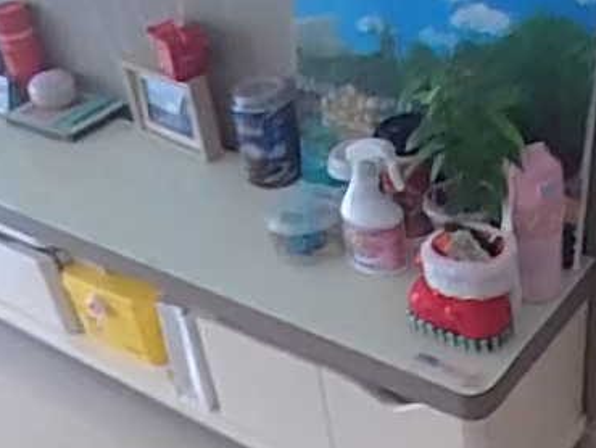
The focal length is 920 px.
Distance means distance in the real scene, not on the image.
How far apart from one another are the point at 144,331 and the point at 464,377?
2.304 ft

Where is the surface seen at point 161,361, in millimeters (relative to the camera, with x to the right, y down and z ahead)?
(-243, 247, 1652)

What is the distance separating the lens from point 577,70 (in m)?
1.10

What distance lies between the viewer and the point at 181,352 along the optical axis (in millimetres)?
1530

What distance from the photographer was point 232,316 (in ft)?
4.33

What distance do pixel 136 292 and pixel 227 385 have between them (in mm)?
250

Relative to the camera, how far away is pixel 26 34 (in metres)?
1.76

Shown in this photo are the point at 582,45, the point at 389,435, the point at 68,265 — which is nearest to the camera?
the point at 582,45

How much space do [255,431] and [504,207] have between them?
580 millimetres

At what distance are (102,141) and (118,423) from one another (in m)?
0.51

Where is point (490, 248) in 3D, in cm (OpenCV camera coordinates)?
(23.0, 3.0, 109.3)

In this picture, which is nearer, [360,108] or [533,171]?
[533,171]

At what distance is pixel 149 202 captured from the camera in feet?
5.62

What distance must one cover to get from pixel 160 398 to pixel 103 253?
0.33 meters

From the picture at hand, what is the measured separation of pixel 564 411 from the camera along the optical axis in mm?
1341

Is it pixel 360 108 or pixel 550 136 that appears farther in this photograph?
pixel 360 108

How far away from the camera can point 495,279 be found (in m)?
1.02

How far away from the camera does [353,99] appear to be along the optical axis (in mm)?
1354

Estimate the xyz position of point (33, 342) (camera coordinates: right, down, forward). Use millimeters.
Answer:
(-509, 230, 1796)

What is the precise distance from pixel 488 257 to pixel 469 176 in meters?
0.13

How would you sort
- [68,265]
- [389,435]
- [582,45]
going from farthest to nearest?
[68,265] > [389,435] > [582,45]

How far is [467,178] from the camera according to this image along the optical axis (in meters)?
1.15

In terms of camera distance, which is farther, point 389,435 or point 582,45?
point 389,435
